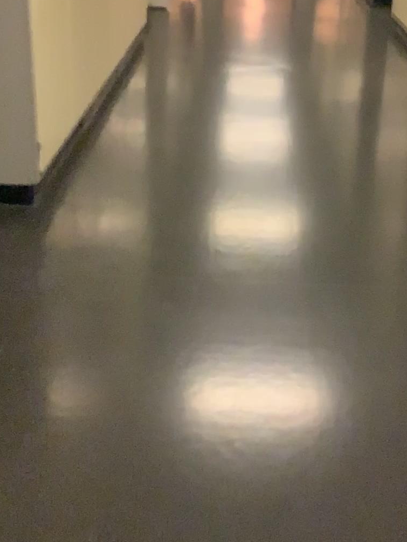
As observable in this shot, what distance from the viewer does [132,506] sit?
6.74ft

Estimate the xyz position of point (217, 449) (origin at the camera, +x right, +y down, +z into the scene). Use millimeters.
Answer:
(38, 449, 2245)

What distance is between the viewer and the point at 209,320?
286 cm

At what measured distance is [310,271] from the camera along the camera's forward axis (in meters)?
3.18

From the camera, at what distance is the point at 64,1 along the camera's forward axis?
3968mm

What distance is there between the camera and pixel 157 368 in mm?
2587

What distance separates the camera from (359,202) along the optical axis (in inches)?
149

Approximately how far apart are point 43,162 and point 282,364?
1720 mm

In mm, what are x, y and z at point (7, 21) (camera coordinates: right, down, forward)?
(-769, -977, 3345)

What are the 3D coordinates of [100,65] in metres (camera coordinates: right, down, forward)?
(-0.59, -1.16, 4.84)

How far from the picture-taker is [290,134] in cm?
461

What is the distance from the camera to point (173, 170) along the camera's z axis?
4.06m

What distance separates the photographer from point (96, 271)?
314cm
